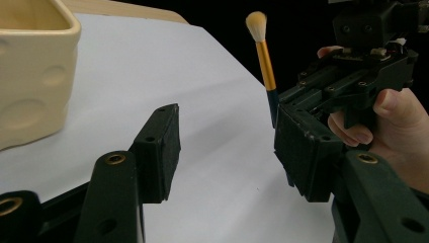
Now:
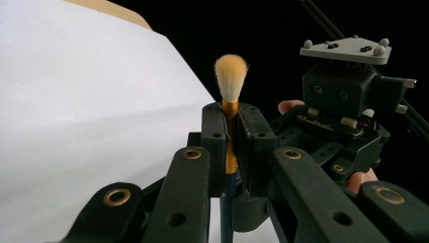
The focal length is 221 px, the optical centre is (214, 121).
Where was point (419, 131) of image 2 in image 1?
out of view
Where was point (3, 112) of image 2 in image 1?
[103, 105]
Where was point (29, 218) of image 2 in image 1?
hidden
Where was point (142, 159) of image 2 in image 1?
[200, 132]
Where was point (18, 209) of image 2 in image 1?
hidden
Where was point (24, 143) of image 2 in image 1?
[119, 124]
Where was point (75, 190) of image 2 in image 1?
hidden
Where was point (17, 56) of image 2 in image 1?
[101, 65]
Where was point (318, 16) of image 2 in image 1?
out of view
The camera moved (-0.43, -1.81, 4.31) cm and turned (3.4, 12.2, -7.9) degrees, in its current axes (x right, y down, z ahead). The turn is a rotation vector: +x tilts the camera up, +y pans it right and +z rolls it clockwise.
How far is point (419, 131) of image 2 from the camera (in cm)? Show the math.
Match in image 1: out of view, so can't triangulate
Estimated depth ≈ 73.3 cm
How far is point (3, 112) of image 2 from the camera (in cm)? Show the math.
Match in image 1: (103, 105)
Lens distortion: small
With the camera's turn undone = (103, 105) rotated by (-3.4, -12.2, 7.9) degrees = (40, 96)
Parallax in x = 40 - 3 = 37 px
Pixels from centre = 40 - 214 = -174 px
Depth = (focal length * move right - pixels from centre * move ahead) / parallax = (221 * (-0.43) - (-174) * 4.31) / 37 = (-95.03 - (-749.94)) / 37 = 654.91 / 37 = 17.7 cm
